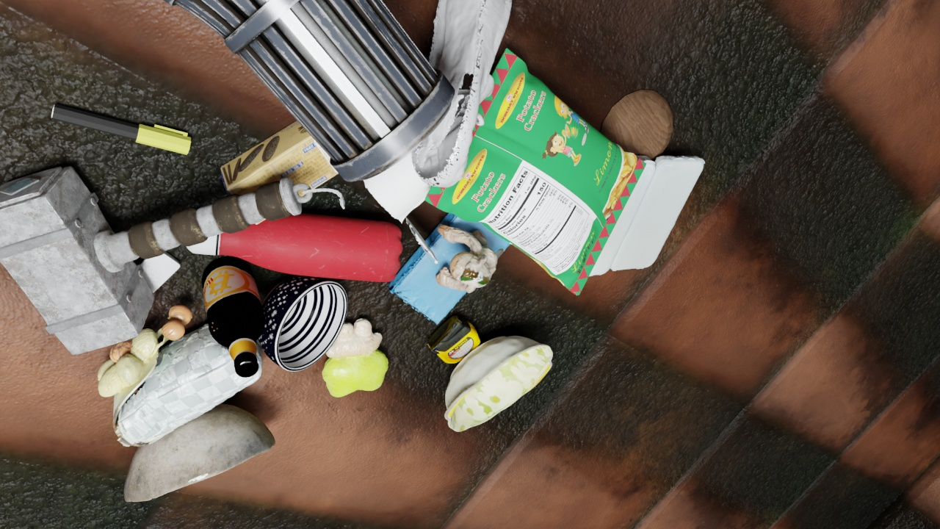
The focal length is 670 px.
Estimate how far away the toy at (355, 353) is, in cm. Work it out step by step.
Opposite edges: (357, 319), (357, 391)
True size parallel to the image plane ≈ 9.8 cm
Apparent size = 391 − 319 = 72 px
Depth = focal length × true size ÷ apparent size = 670 × 9.8 ÷ 72 = 91.2 cm
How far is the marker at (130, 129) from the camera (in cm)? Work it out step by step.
Opposite edges: (52, 109), (190, 144)
True size parallel to the image plane ≈ 14.3 cm
Apparent size = √((190 − 52)² + (144 − 109)²) = 142 px
Depth = focal length × true size ÷ apparent size = 670 × 14.3 ÷ 142 = 67.5 cm
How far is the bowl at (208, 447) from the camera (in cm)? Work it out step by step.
Opposite edges: (124, 498), (267, 428)
True size parallel to the image plane ≈ 19.8 cm
Apparent size = √((267 − 124)² + (498 − 428)²) = 159 px
Depth = focal length × true size ÷ apparent size = 670 × 19.8 ÷ 159 = 83.4 cm
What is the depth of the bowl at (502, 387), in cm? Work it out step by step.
Opposite edges: (444, 417), (549, 345)
True size parallel to the image plane ≈ 18.8 cm
Apparent size = √((549 − 444)² + (417 − 345)²) = 127 px
Depth = focal length × true size ÷ apparent size = 670 × 18.8 ÷ 127 = 99.2 cm
